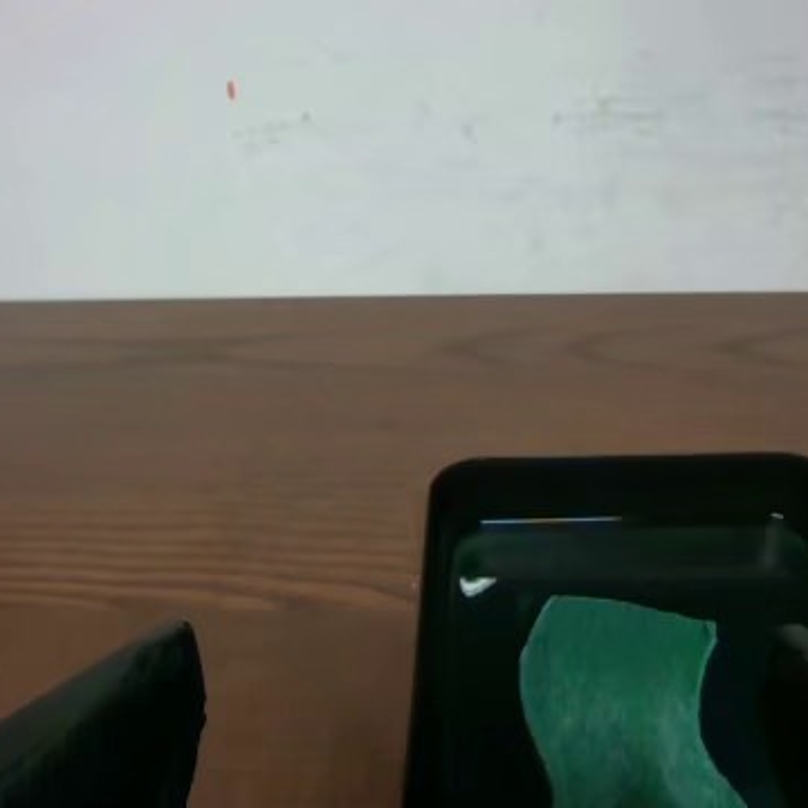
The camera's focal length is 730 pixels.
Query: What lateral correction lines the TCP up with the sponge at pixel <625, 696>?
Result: 4.8 cm to the right.
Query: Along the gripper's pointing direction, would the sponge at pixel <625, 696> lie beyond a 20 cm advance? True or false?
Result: False.
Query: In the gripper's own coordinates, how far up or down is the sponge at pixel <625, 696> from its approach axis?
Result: 12.2 cm down.
